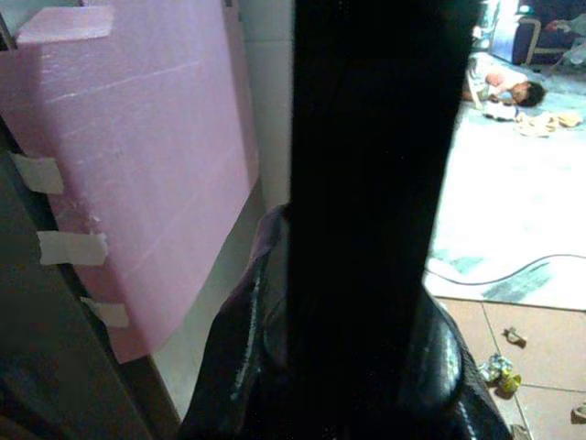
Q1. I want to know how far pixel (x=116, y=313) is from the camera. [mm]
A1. 383 millimeters

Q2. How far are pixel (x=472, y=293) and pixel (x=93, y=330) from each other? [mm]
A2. 1049 millimeters

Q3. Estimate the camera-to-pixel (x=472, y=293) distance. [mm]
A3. 1130 millimeters

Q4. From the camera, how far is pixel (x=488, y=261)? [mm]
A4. 1244 millimeters

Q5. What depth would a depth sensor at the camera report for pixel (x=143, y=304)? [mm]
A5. 398 millimeters

